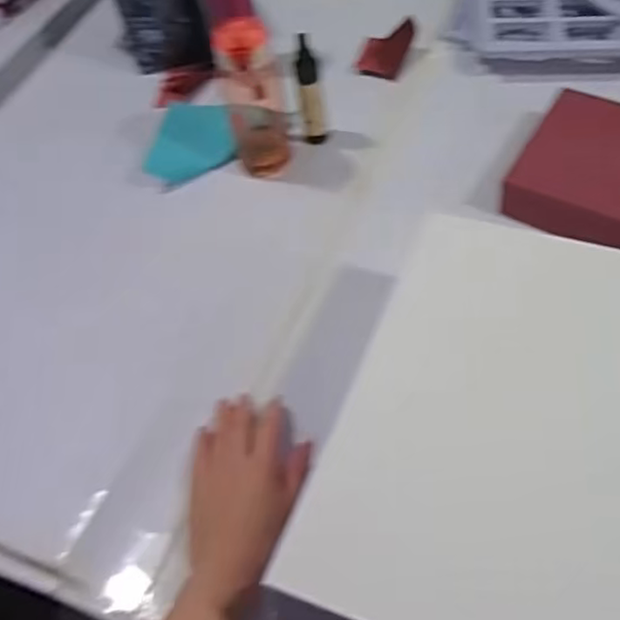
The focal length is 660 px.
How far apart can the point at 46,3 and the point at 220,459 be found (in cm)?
93.2

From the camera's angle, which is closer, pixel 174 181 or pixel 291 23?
pixel 174 181

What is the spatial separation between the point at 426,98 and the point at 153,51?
0.438m

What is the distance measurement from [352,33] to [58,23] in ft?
1.685

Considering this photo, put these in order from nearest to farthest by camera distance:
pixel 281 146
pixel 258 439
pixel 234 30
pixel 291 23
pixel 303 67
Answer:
pixel 258 439 → pixel 234 30 → pixel 303 67 → pixel 281 146 → pixel 291 23

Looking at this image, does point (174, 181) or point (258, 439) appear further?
point (174, 181)

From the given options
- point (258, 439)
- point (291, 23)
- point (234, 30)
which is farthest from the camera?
point (291, 23)

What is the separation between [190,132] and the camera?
915 mm

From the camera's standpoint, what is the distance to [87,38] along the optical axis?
1086 millimetres

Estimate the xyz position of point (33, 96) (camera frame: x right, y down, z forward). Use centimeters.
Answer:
(-43.8, -35.1, 104.9)

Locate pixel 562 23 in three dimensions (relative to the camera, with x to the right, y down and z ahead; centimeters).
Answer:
(39.7, -45.3, 93.3)

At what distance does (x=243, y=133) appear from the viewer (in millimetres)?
853

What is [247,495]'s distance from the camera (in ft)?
1.809

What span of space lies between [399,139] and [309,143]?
12.9 centimetres

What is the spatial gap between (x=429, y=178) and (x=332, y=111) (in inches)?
16.67

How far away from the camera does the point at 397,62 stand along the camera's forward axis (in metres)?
0.978

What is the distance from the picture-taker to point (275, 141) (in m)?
0.861

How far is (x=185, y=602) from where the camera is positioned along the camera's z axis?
510 millimetres

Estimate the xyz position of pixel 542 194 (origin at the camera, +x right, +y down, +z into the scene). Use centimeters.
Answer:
(26.4, -13.4, 70.9)

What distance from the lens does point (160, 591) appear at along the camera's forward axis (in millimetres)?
570

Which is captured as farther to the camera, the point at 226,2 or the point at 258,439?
the point at 226,2

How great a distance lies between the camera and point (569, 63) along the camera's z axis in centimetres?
91.5

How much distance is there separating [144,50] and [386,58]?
0.388 meters
